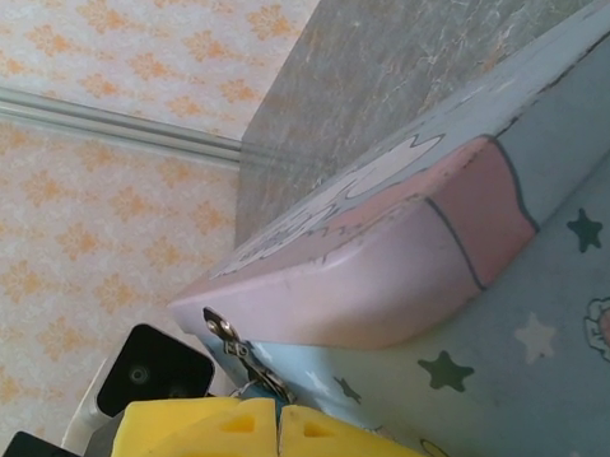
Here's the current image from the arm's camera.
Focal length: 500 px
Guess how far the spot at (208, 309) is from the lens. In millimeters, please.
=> 136 millimeters
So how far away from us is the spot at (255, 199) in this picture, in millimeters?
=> 655 millimeters
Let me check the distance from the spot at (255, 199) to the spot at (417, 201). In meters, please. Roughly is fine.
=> 0.59 meters
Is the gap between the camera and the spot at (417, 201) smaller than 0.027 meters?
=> no
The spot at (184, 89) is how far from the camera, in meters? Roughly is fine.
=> 0.71 meters
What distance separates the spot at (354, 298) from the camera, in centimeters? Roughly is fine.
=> 7 centimeters
